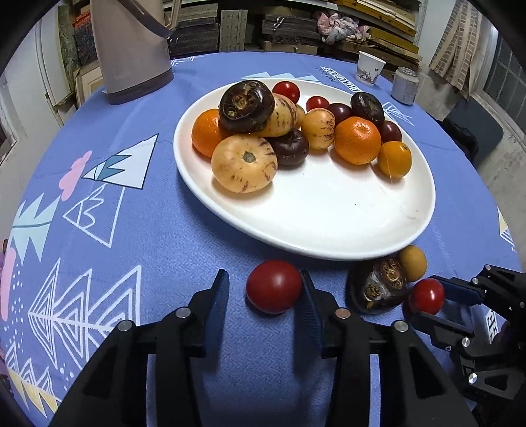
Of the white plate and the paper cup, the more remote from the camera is the paper cup.
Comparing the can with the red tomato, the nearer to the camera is the red tomato.
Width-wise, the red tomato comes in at 0.03 meters.
